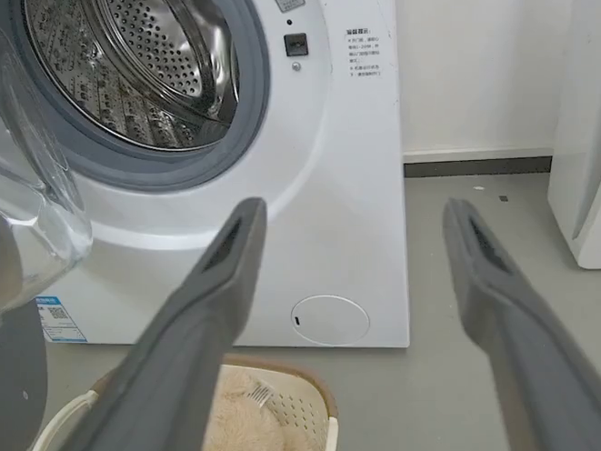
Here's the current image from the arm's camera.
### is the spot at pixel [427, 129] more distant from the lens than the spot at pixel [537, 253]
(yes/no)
yes

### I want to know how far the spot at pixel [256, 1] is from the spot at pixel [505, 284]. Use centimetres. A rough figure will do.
Somewhere around 41 centimeters.

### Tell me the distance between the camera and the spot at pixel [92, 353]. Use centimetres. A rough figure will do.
Its depth is about 82 centimeters.

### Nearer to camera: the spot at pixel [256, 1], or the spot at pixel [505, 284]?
The spot at pixel [505, 284] is closer to the camera.

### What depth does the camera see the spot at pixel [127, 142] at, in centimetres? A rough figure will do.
Looks like 64 centimeters.

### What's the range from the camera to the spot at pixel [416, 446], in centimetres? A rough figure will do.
Maybe 59 centimeters.

